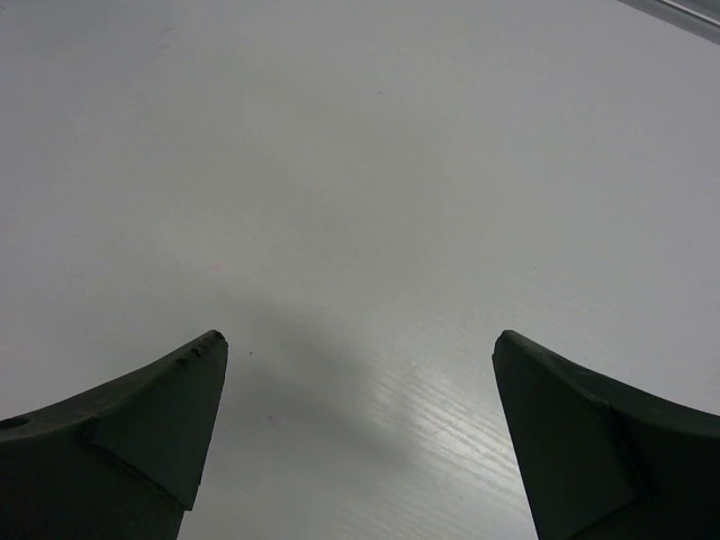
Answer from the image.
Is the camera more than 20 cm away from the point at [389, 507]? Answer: yes
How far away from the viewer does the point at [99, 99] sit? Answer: The range from the camera to the point at [99, 99] is 33.4 cm.
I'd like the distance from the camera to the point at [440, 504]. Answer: Seen from the camera, the point at [440, 504] lies at a depth of 27.0 cm.
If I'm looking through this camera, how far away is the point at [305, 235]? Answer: Seen from the camera, the point at [305, 235] lies at a depth of 31.1 cm.
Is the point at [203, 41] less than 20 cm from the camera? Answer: no
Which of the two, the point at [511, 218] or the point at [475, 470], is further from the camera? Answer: Of the pair the point at [511, 218] and the point at [475, 470], the one farther out is the point at [511, 218].
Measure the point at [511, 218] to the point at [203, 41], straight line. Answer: The real-world distance between the point at [511, 218] and the point at [203, 41] is approximately 27.8 cm.
